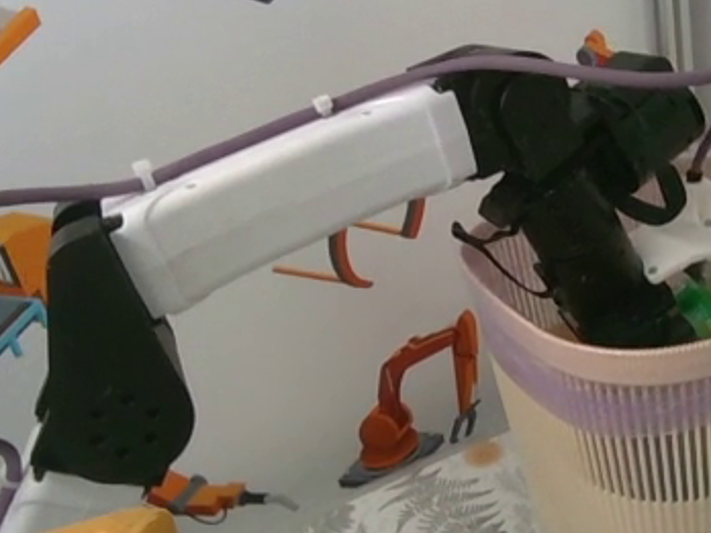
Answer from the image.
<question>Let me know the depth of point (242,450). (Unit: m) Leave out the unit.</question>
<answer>0.836</answer>
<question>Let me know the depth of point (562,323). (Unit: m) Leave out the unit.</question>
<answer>0.553</answer>
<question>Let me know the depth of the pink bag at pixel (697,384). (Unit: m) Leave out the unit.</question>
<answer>0.381</answer>
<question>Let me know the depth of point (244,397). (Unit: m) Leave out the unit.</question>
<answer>0.817</answer>
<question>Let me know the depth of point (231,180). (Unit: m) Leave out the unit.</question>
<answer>0.391</answer>
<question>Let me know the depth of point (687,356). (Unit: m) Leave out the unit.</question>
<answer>0.371</answer>
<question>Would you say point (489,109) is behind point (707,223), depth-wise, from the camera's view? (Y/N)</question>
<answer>N</answer>
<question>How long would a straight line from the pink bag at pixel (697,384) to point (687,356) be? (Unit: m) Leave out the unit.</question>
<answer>0.021</answer>
